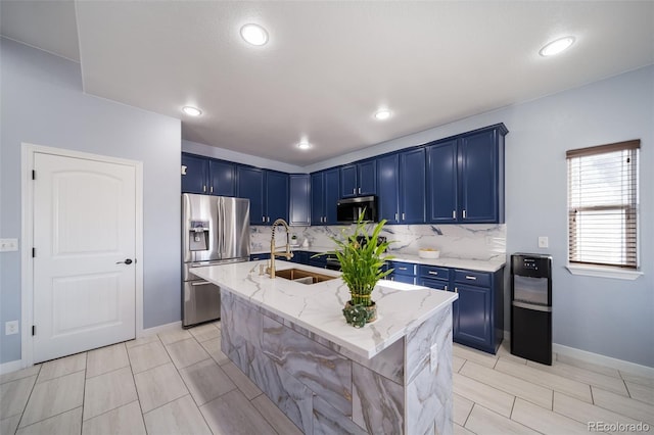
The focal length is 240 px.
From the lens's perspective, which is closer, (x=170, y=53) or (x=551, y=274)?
(x=170, y=53)

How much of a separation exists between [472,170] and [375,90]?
4.88ft

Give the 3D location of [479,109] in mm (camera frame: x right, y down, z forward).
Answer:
(1815, -1281, 2887)

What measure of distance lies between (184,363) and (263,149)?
335cm

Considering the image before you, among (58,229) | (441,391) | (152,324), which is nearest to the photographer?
(441,391)

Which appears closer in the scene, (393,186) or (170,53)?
(170,53)

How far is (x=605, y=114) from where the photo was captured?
230 cm

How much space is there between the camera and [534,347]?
2.36 meters

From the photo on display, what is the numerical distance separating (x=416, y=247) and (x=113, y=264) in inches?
152

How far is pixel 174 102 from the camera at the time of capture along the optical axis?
105 inches

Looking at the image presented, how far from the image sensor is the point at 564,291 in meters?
2.49

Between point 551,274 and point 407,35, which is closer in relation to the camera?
point 407,35

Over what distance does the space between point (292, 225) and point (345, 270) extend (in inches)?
154

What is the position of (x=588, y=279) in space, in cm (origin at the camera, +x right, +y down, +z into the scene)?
(254, 60, 237)

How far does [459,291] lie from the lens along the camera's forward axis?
2689mm

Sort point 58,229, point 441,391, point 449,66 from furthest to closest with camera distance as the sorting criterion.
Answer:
point 58,229 → point 449,66 → point 441,391

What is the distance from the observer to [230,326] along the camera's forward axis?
7.64ft

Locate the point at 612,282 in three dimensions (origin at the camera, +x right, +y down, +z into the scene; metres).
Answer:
(2.65, 0.60, 2.25)

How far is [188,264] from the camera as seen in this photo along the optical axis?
3162mm

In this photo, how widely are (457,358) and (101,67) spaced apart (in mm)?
4256

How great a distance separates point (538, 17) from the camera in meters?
1.58

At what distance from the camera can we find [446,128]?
11.0ft

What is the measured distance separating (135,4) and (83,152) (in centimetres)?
184
